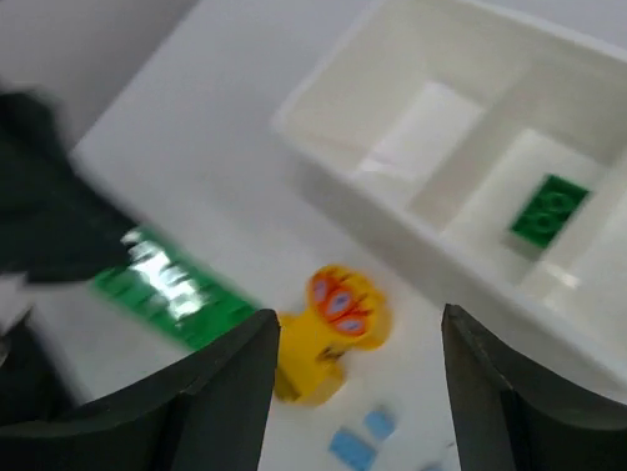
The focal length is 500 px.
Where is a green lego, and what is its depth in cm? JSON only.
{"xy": [556, 200], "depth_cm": 30.8}
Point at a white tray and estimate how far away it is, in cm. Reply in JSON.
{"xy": [451, 100], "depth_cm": 39.7}
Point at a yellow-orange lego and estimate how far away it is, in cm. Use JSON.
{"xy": [345, 316], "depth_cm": 33.1}
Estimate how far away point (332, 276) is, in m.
0.345
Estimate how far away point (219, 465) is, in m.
0.094
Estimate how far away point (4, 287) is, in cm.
53.0
